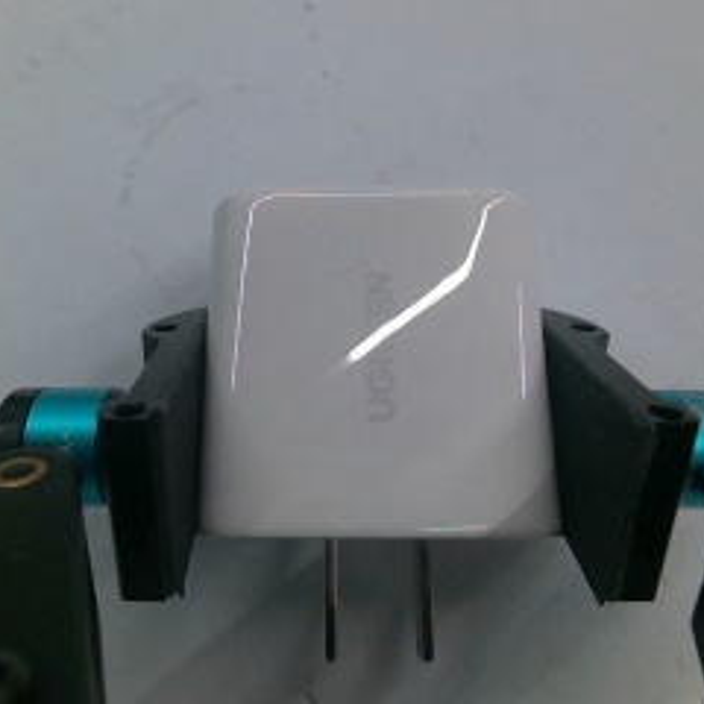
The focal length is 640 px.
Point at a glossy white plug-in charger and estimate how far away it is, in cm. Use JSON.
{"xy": [376, 438], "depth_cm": 7.4}
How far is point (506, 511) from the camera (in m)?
0.07
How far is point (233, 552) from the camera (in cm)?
10.4
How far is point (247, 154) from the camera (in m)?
0.12
